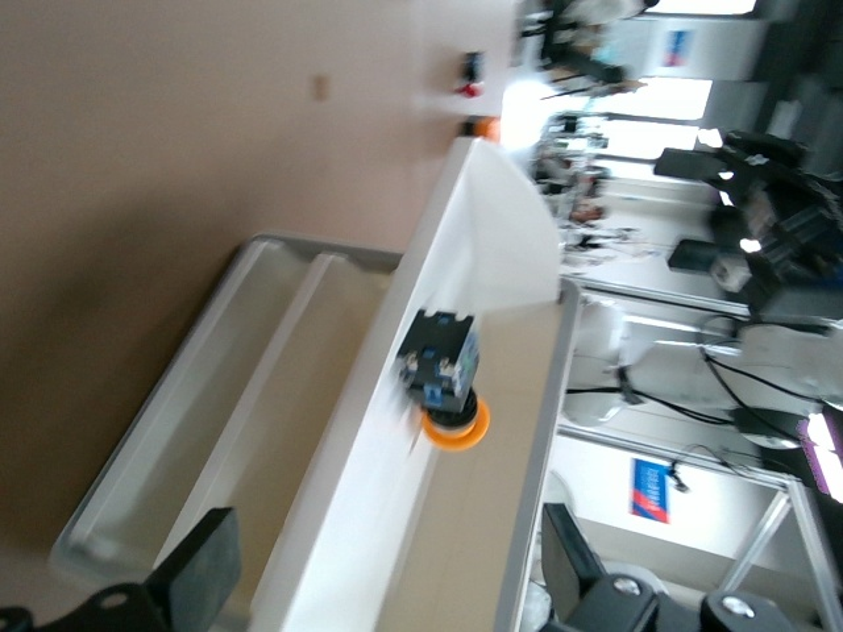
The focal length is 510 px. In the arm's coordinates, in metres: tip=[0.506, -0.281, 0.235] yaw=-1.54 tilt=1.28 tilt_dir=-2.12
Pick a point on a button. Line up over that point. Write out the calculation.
Button: pixel (441, 375)
Going straight down, the gripper lands: left of the image
Offset right in the image ≈ 0.105 m
Offset up in the image ≈ -0.036 m
Image right, in the arm's axes = (cos(yaw), sin(yaw)) = (cos(-1.54), sin(-1.54)) = (0.031, -1.000)
Image up, in the arm's axes = (-sin(yaw), cos(yaw)) = (1.000, 0.031)
Move = offset right · image right + offset up · image up = 0.105 · (0.031, -1.000) + (-0.036) · (1.000, 0.031) = (-0.033, -0.106) m
Target = tip + move = (0.506, -0.281) + (-0.033, -0.106) = (0.473, -0.387) m
Length of the move = √((-0.033)² + (-0.106)²) = 0.111 m
Lined up already (within 0.02 m)? 0.111 ≥ 0.02, so no
